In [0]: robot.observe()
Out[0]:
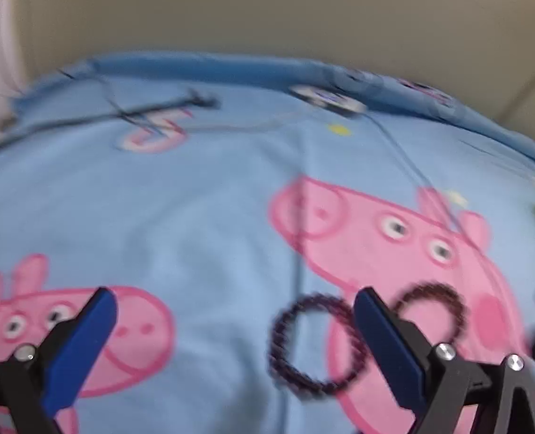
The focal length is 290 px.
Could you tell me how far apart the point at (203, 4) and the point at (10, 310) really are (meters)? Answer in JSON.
{"estimate_m": 0.430}
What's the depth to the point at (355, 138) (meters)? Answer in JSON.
{"estimate_m": 0.316}
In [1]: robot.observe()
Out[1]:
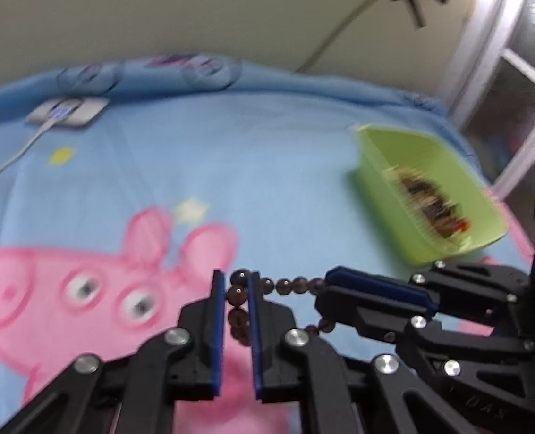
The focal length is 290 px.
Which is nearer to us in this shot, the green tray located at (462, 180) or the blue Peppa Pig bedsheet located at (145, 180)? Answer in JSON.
{"estimate": "blue Peppa Pig bedsheet"}
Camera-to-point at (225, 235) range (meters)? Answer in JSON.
{"estimate_m": 0.230}
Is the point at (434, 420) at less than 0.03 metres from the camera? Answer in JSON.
{"estimate": false}
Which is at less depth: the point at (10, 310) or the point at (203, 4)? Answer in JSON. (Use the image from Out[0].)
{"estimate": "point at (10, 310)"}
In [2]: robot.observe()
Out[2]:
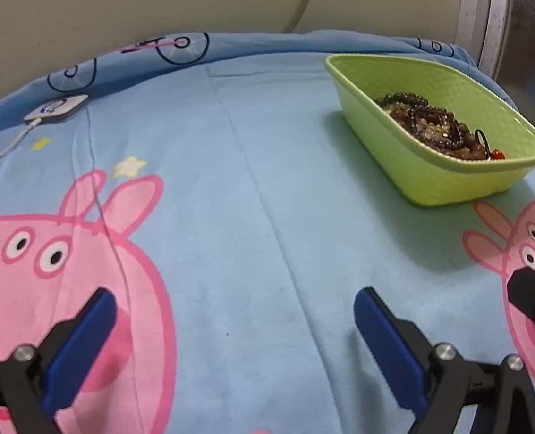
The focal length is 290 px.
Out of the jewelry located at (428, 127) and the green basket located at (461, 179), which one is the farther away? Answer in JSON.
{"estimate": "jewelry"}
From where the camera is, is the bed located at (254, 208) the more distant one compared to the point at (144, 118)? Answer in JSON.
{"estimate": false}
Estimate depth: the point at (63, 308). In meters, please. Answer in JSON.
{"estimate_m": 0.127}
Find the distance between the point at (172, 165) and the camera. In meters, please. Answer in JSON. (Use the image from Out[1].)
{"estimate_m": 0.265}
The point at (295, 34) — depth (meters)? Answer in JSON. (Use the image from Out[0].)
{"estimate_m": 0.360}
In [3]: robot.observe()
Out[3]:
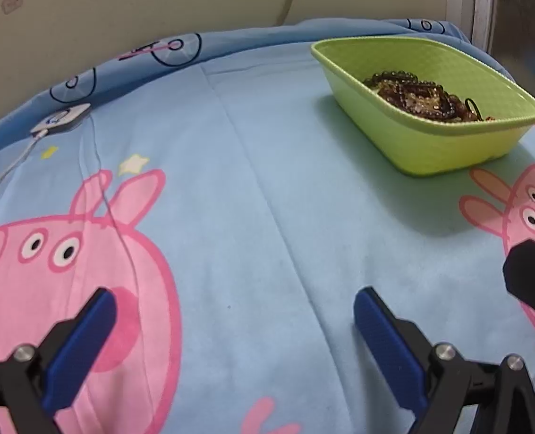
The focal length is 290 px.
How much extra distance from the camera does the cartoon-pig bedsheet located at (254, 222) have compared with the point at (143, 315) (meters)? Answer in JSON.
{"estimate_m": 0.035}
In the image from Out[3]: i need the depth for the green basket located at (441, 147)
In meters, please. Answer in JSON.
{"estimate_m": 0.147}
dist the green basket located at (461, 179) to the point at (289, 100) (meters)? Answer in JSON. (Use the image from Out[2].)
{"estimate_m": 0.188}
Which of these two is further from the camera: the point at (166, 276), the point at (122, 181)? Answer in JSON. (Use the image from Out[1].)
{"estimate": "point at (122, 181)"}
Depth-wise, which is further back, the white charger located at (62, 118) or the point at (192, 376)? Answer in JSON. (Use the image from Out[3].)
{"estimate": "white charger located at (62, 118)"}
